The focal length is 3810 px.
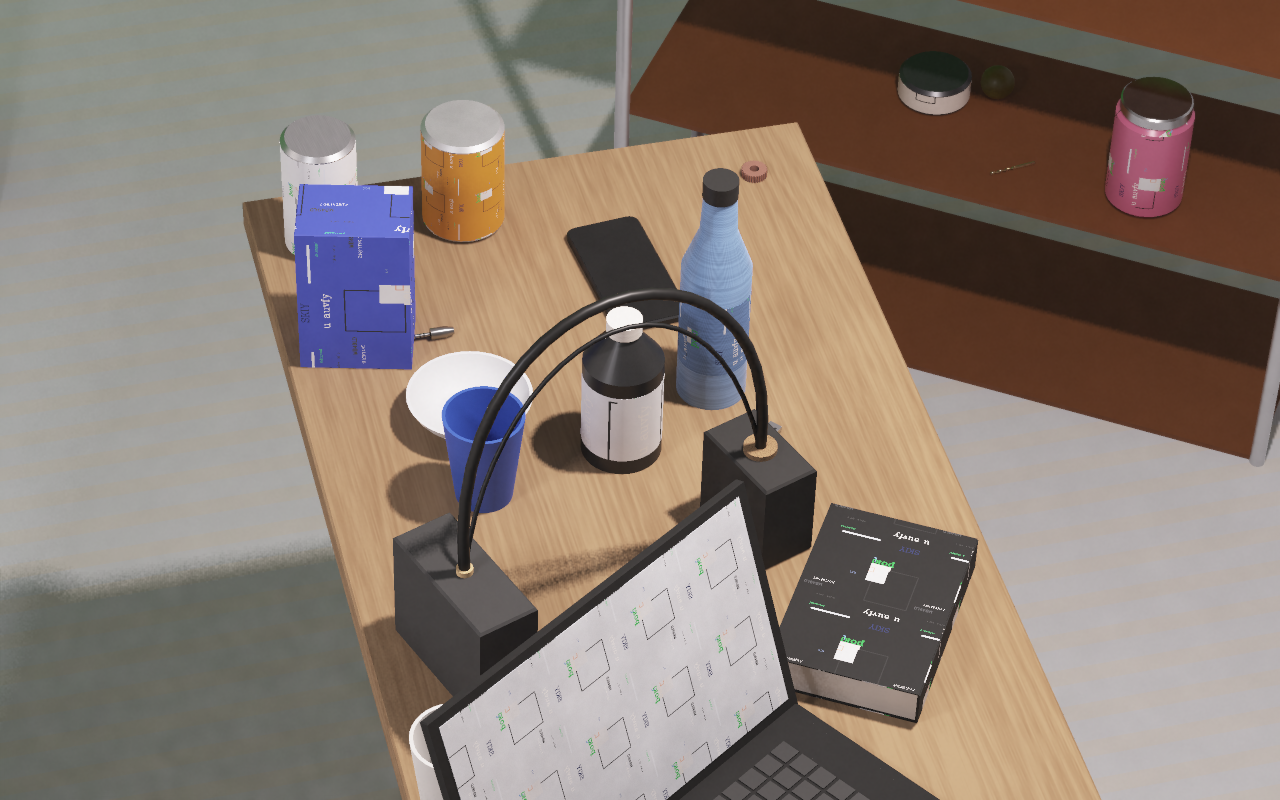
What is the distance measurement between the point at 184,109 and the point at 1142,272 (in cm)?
123.5

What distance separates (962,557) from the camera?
3.087 metres

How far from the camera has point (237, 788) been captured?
405.0 cm

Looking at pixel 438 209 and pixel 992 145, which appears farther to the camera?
pixel 992 145

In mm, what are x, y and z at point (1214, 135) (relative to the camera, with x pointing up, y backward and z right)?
(308, -4442, 669)

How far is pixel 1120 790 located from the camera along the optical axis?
13.377 ft

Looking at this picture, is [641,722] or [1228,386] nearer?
[641,722]

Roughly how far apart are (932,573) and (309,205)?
2.005 ft

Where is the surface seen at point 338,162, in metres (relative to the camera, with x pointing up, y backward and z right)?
(0.206, -3.304, -0.261)

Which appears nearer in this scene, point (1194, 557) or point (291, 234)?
point (291, 234)

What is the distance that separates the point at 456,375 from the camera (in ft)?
10.692

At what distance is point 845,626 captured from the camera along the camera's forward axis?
302.8cm

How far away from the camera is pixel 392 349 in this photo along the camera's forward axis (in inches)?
128.56

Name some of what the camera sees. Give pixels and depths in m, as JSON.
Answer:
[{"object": "box", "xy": [355, 276], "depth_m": 3.209}, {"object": "cup", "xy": [461, 435], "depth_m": 3.155}]

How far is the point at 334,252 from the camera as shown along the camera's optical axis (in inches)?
125.61

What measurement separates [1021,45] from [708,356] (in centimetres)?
190.8

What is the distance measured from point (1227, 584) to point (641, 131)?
40.51 inches

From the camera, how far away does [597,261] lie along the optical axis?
133.02 inches
